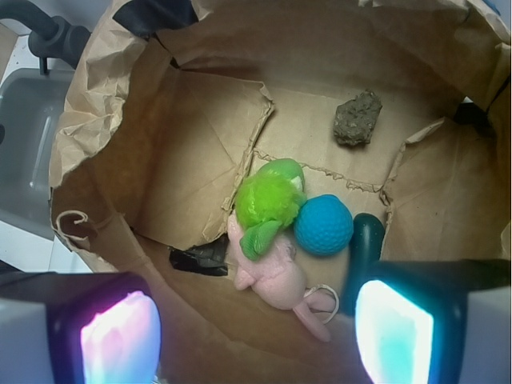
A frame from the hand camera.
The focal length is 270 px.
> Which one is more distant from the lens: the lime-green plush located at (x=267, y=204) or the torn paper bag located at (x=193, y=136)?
The torn paper bag is the more distant one.
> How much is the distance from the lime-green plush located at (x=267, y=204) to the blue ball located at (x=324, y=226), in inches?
About 1.6 in.
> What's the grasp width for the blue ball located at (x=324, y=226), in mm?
My estimate is 40 mm.
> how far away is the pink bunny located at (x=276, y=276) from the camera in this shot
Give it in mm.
About 175 mm.
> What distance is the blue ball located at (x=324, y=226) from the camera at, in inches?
Around 6.7 in.
